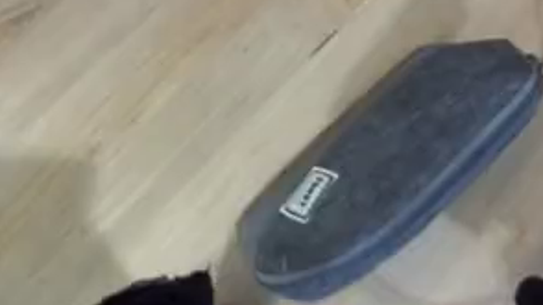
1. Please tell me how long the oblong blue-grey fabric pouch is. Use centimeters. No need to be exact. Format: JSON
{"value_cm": 22}
